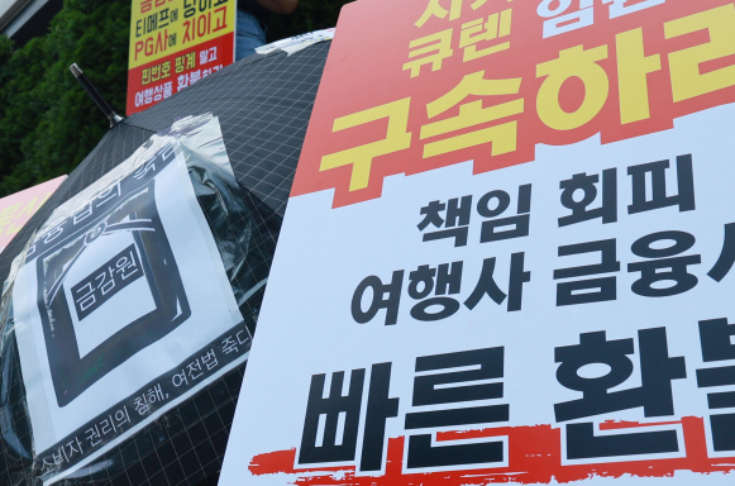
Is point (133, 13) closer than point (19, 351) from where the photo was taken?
No

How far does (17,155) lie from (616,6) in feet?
22.7

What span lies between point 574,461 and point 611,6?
863 millimetres

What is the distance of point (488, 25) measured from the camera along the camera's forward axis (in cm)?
167

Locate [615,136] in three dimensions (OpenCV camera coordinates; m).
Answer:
(0.38, -0.17, 1.33)

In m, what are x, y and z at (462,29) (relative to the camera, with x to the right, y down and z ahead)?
(0.19, -0.45, 1.71)

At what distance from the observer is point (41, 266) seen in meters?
1.88

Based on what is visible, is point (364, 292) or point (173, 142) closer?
point (364, 292)

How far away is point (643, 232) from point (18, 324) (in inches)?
53.3

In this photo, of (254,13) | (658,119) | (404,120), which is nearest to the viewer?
(658,119)

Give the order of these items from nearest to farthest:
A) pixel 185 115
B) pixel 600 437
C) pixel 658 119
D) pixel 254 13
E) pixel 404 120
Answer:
1. pixel 600 437
2. pixel 658 119
3. pixel 404 120
4. pixel 185 115
5. pixel 254 13

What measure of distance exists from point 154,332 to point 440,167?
2.14ft

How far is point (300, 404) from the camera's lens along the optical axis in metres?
1.29

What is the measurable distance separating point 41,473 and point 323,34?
1255mm

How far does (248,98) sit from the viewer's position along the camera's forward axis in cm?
196

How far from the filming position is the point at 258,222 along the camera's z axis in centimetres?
167

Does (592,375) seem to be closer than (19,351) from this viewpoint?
Yes

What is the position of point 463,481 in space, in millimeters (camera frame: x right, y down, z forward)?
(119, 310, 1108)

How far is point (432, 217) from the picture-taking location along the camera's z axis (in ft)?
4.63

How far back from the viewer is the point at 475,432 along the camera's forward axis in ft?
3.76

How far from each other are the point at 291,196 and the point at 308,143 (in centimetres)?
15

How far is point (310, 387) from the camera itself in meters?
1.30

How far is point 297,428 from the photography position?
1.26 metres
